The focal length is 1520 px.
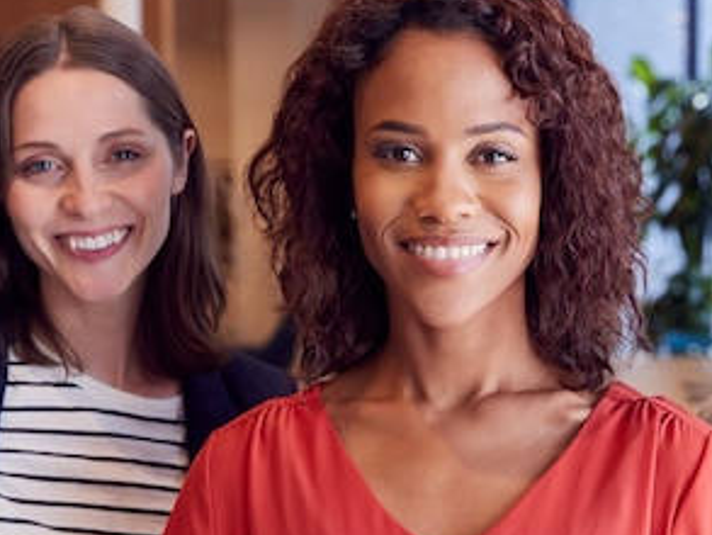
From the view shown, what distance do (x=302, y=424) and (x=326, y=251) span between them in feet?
0.60

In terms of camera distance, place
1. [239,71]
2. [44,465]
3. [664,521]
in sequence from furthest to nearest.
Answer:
[239,71] → [44,465] → [664,521]

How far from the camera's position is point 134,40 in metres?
1.91

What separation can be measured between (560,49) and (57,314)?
2.60ft

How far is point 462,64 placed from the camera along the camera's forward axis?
141 cm

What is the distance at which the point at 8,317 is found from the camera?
192cm

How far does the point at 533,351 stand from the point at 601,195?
17 centimetres

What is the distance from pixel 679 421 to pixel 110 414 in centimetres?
77

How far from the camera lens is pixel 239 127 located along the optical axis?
1116 centimetres

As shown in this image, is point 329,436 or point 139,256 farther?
point 139,256

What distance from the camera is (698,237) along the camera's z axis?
8123 mm

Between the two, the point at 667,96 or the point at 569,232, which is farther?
the point at 667,96

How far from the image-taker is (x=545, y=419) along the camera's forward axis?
1.46 metres

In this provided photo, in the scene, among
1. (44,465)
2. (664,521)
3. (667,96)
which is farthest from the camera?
(667,96)

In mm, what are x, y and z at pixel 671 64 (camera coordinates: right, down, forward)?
(2019, -1295, 9739)

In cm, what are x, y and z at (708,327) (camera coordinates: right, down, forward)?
(192, 32, 821)

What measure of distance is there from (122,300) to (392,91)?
64 cm

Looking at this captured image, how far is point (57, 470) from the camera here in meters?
1.81

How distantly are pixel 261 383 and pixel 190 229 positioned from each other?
221 millimetres

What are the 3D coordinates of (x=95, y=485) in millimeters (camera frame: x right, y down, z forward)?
(-309, 259, 1809)

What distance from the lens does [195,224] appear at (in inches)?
79.2

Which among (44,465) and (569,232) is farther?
(44,465)

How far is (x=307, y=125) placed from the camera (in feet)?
5.00
